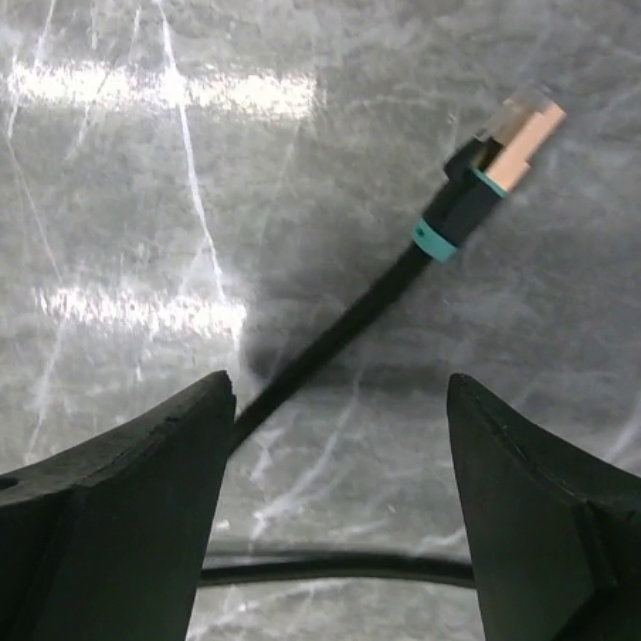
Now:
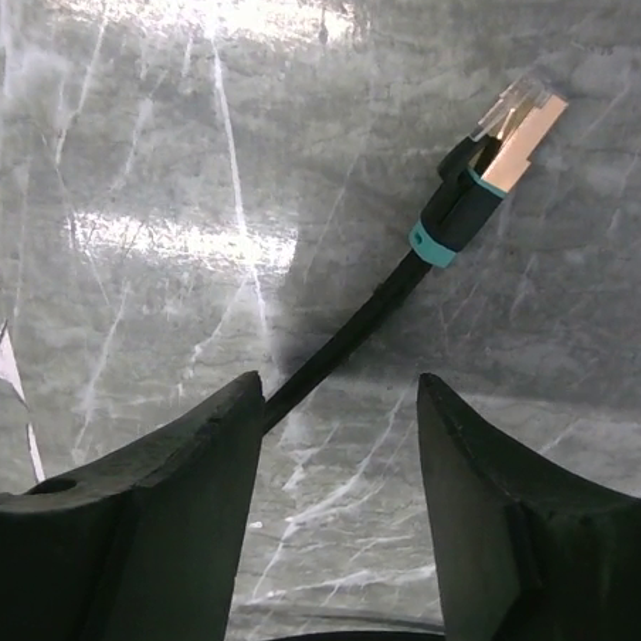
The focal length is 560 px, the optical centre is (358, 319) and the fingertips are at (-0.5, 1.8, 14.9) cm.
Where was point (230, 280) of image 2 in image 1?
[186, 248]
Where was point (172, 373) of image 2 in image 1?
[129, 356]
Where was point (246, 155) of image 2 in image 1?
[197, 116]
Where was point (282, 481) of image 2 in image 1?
[248, 470]
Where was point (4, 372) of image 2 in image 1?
out of view
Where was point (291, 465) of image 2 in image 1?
[256, 451]
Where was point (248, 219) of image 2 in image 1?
[201, 183]
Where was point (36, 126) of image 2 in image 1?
out of view
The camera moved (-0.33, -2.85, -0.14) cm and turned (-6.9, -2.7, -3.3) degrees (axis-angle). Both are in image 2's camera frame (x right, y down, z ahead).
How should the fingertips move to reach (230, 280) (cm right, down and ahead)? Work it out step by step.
Match in image 1: (186, 248)
Lens distortion: small
Without the rotation = (186, 248) rotated by (6.9, 2.7, 3.3) degrees = (217, 170)
Disparity in y = 170 - 280 = -110 px
Pixels from centre = 170 - 319 = -149 px
Depth = (focal length * move down - pixels from centre * move ahead) / disparity = (560 * (-2.85) - (-149) * (-0.14)) / (-110) = (-1596 - 20.86) / (-110) = -1616.86 / (-110) = 14.7 cm
Right of the camera = (x - centre x) * depth / focal length = (230 - 358) * 14.7 / 560 = -3.4 cm
Down from the camera = (y - centre y) * depth / focal length = (280 - 319) * 14.7 / 560 = -1.0 cm
From the fingertips = (right, down, depth) - fingertips = (-3.4, -1.0, 14.7) - (-0.5, 1.8, 14.9) = (-2.9, -2.8, -0.2) cm
If I closed now, would that point be between the fingertips? no
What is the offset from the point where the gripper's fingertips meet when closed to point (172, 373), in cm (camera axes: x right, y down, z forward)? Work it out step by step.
Match in image 1: (129, 356)
Lens distortion: small
Without the rotation = (129, 356) rotated by (6.9, 2.7, 3.3) degrees = (159, 276)
Disparity in y = 276 - 373 = -97 px
Pixels from centre = 276 - 319 = -43 px
Depth = (focal length * move down - pixels from centre * move ahead) / disparity = (560 * (-2.85) - (-43) * (-0.14)) / (-97) = (-1596 - 6.02) / (-97) = -1602.02 / (-97) = 16.5 cm
Right of the camera = (x - centre x) * depth / focal length = (172 - 358) * 16.5 / 560 = -5.5 cm
Down from the camera = (y - centre y) * depth / focal length = (373 - 319) * 16.5 / 560 = 1.6 cm
From the fingertips = (right, down, depth) - fingertips = (-5.5, 1.6, 16.5) - (-0.5, 1.8, 14.9) = (-5.0, -0.2, 1.6) cm
If I closed now, would that point be between the fingertips? no
